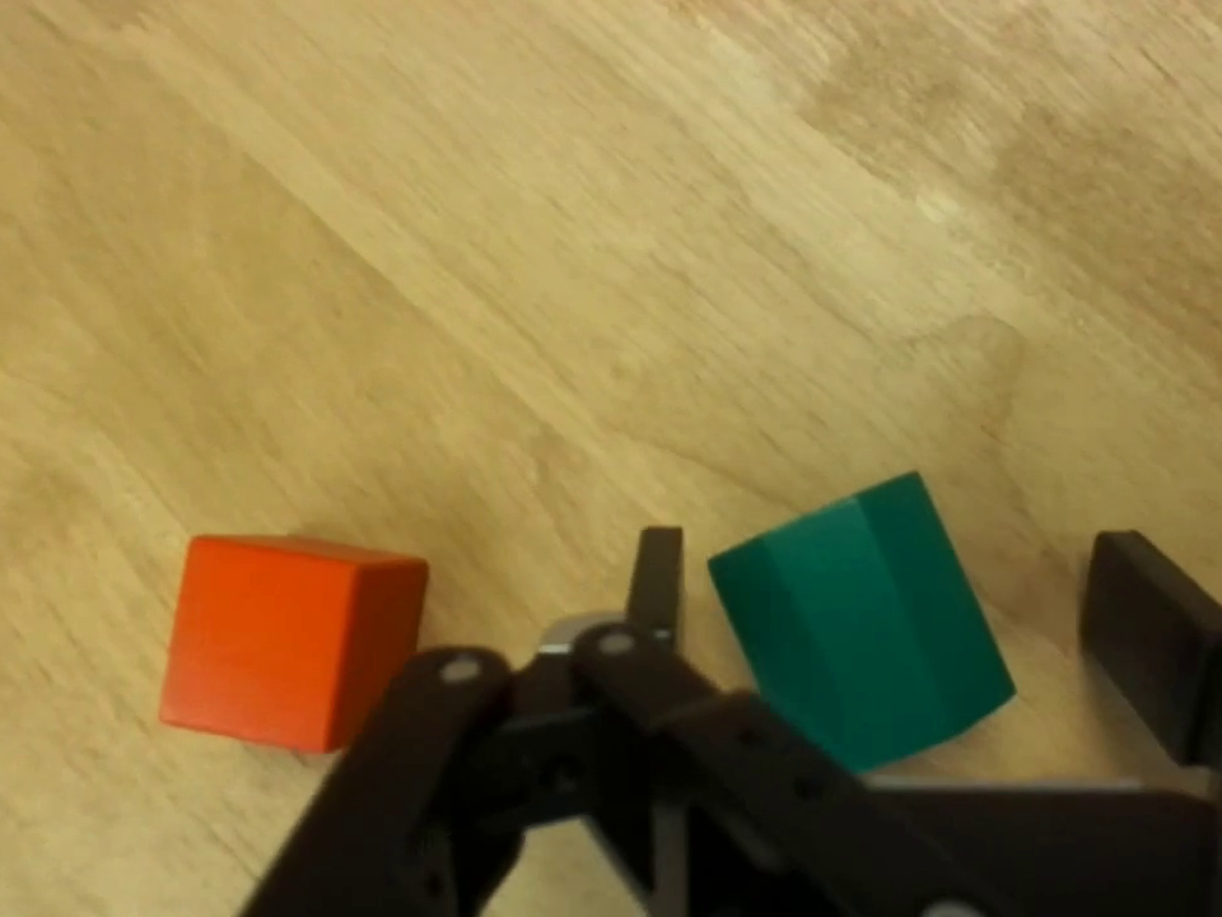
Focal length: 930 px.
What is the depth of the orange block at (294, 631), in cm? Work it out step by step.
Physical size ≈ 3.5 cm
Endpoints: (274, 746), (311, 539)
Size in the image = sqrt((311 - 274)^2 + (746 - 539)^2) = 210 px
Depth = focal length * physical size / size in the image = 930 * 3.5 / 210 = 15.5 cm
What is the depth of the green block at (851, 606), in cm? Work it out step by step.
Physical size ≈ 3.8 cm
Endpoints: (811, 513), (915, 752)
Size in the image = sqrt((915 - 811)^2 + (752 - 513)^2) = 261 px
Depth = focal length * physical size / size in the image = 930 * 3.8 / 261 = 13.5 cm
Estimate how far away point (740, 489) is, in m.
0.179
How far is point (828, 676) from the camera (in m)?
0.138
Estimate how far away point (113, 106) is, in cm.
20.5
